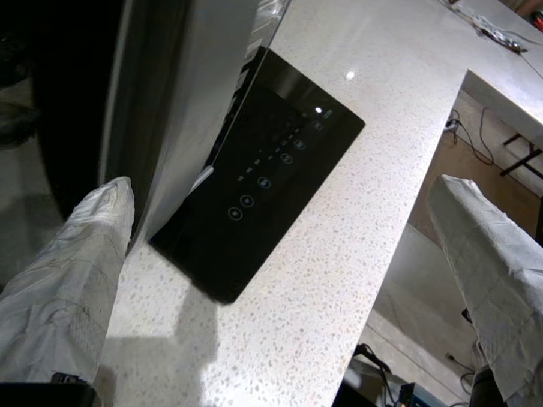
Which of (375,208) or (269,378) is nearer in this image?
(269,378)

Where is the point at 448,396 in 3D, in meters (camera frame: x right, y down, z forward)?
(0.585, 0.642, 1.317)

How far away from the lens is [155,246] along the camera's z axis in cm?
27.5

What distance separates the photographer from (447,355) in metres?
1.419

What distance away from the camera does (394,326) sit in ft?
4.513

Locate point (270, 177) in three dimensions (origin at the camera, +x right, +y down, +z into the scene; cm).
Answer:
(-0.2, -2.4, 36.1)

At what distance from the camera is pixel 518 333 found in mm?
82

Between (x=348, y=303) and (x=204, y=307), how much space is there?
0.411 ft

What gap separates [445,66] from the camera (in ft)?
2.278

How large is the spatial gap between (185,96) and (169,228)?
0.175 meters

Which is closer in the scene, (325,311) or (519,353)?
(519,353)

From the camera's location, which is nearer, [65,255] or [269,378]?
[65,255]

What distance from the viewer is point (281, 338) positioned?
28.6cm

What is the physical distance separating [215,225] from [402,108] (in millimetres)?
359

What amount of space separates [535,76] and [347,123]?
644 millimetres

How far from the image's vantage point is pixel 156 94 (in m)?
0.120

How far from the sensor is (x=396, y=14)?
0.741 meters

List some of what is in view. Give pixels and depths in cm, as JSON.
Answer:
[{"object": "handle strip", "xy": [187, 98], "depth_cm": 13.0}]
